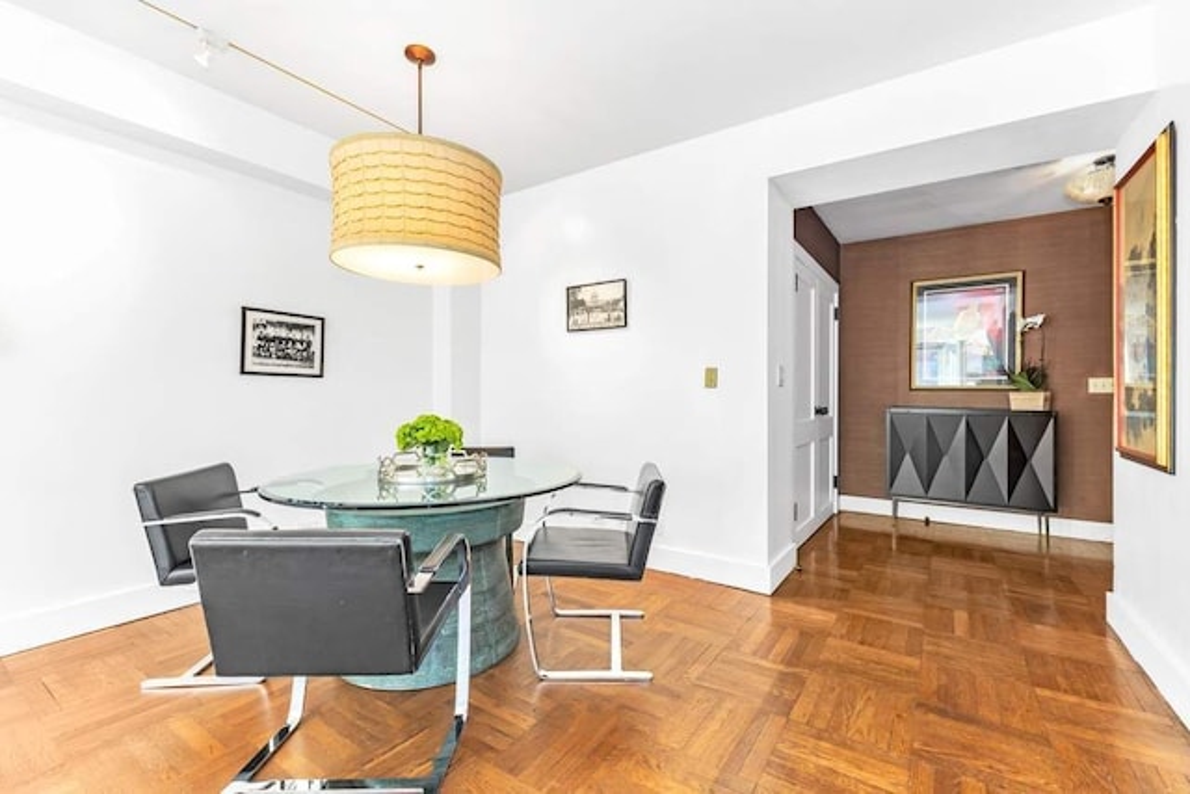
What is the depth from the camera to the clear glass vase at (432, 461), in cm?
218.6
